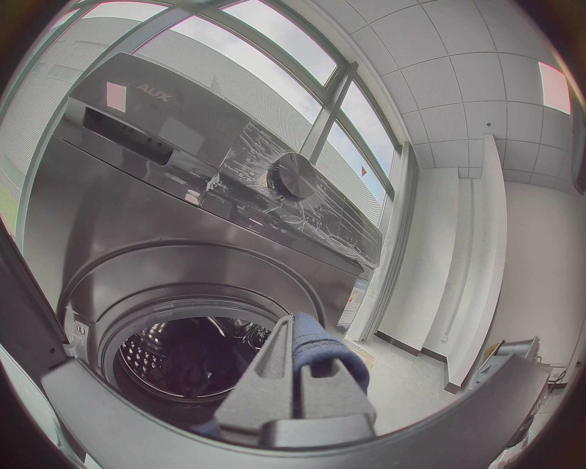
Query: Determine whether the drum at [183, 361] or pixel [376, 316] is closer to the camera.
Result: drum at [183, 361]
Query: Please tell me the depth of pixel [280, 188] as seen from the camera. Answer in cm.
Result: 17.7
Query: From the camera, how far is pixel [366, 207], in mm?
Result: 1719
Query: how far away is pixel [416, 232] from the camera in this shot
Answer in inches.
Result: 79.6
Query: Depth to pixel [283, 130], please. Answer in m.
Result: 1.017
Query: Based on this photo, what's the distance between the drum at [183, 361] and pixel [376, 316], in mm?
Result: 2054
